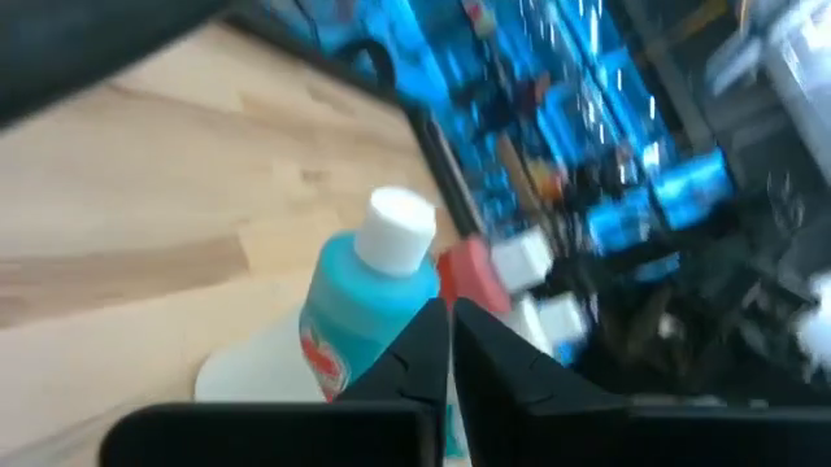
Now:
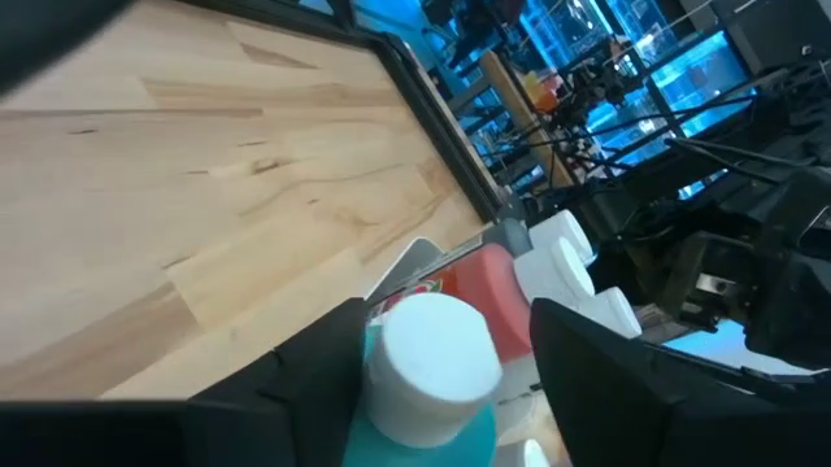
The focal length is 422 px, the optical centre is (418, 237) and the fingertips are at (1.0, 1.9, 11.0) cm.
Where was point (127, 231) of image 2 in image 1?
[216, 192]
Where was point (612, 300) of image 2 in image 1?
[564, 306]
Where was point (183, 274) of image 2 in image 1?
[246, 233]
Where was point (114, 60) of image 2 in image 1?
[218, 73]
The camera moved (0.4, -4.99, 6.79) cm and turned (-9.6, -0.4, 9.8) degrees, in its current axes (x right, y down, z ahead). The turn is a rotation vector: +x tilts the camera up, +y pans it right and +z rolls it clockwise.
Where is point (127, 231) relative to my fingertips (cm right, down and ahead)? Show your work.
Match in image 1: (216, 192)
Lens distortion: small
With the camera's turn undone = (216, 192) rotated by (9.6, 0.4, -9.8) degrees = (204, 155)
Shift in x = 204 − 127 = 77 px
Pixels from centre = 204 − 418 = -214 px
Depth = (focal length × move right − pixels from centre × move ahead) ÷ shift = (422 × 0.4 − (-214) × 6.79) ÷ 77 = (168.8 − (-1453.06)) ÷ 77 = 1621.86 ÷ 77 = 21.1 cm
Right of the camera = (x − centre x) × depth ÷ focal length = (127 − 418) × 21.1 ÷ 422 = -14.6 cm
Down from the camera = (y − centre y) × depth ÷ focal length = (231 − 237) × 21.1 ÷ 422 = -0.3 cm
Offset = (right, down, depth) − fingertips = (-14.6, -0.3, 21.1) − (1.0, 1.9, 11.0) = (-15.6, -2.2, 10.1) cm
Is that point where the fingertips would close? no
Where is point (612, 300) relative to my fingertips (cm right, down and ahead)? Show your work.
Match in image 1: (564, 306)
Lens distortion: small
With the camera's turn undone = (564, 306) rotated by (9.6, 0.4, -9.8) degrees = (570, 209)
Shift in y = 209 − 300 = -91 px
Pixels from centre = 209 − 237 = -28 px
Depth = (focal length × move down − pixels from centre × move ahead) ÷ shift = (422 × (-4.99) − (-28) × 6.79) ÷ (-91) = (-2105.78 − (-190.12)) ÷ (-91) = -1915.66 ÷ (-91) = 21.1 cm
Right of the camera = (x − centre x) × depth ÷ focal length = (612 − 418) × 21.1 ÷ 422 = 9.7 cm
Down from the camera = (y − centre y) × depth ÷ focal length = (300 − 237) × 21.1 ÷ 422 = 3.2 cm
Offset = (right, down, depth) − fingertips = (9.7, 3.2, 21.1) − (1.0, 1.9, 11.0) = (8.7, 1.3, 10.1) cm
Is that point where the fingertips would close? no
